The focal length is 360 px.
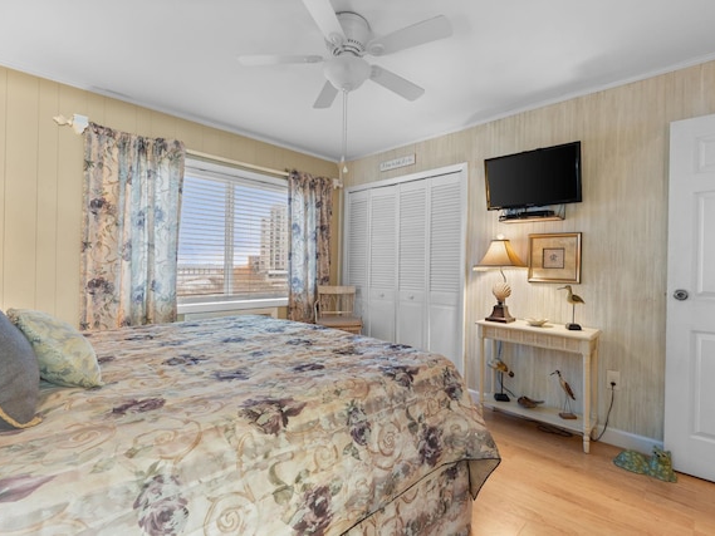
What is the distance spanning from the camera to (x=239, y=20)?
2.09m

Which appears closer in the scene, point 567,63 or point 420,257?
point 567,63

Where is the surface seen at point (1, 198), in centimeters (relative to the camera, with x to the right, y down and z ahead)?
(-251, -49, 259)

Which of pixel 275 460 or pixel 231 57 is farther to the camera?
pixel 231 57

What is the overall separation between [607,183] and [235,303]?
344 centimetres

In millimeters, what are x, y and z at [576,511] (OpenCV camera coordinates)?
(1133, 1264, 1846)

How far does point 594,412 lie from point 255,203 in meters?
3.65

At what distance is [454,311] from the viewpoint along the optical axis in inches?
141

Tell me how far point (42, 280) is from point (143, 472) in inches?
106

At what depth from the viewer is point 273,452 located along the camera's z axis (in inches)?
40.6

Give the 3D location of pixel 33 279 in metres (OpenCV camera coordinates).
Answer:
(-2.40, 0.08, 2.71)

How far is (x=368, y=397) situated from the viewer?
1337 millimetres

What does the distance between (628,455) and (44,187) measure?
4.54 metres

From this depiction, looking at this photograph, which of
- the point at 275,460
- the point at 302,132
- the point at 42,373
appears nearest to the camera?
the point at 275,460

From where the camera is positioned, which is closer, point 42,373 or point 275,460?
point 275,460

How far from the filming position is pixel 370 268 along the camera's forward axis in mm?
4435

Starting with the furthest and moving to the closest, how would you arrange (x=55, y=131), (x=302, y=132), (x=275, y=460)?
(x=302, y=132), (x=55, y=131), (x=275, y=460)

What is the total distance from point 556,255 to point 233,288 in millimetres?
3060

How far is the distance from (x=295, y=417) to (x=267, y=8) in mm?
2090

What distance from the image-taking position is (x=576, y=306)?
109 inches

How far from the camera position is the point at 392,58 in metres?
2.40

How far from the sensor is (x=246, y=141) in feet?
12.7

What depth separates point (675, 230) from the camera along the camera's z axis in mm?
2271
